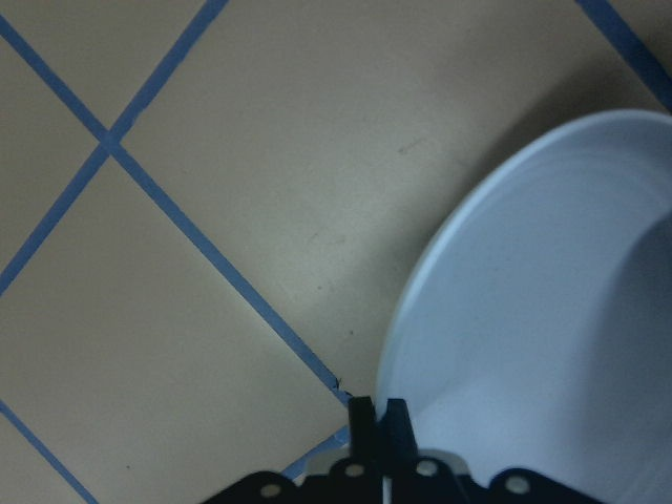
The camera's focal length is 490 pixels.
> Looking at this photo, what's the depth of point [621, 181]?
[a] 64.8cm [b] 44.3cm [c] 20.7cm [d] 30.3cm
c
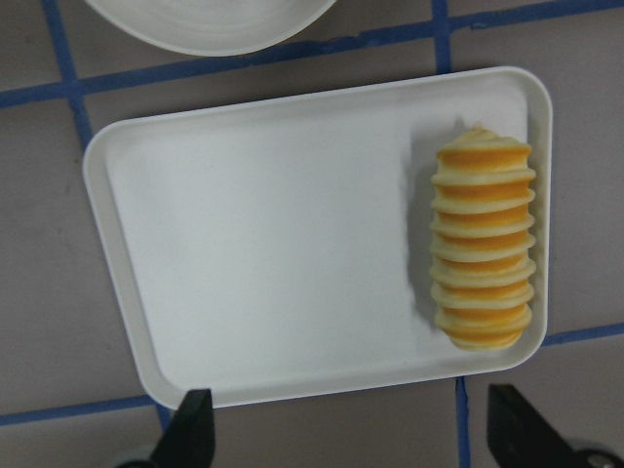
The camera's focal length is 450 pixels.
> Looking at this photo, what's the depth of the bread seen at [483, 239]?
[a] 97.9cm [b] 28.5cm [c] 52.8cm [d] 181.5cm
b
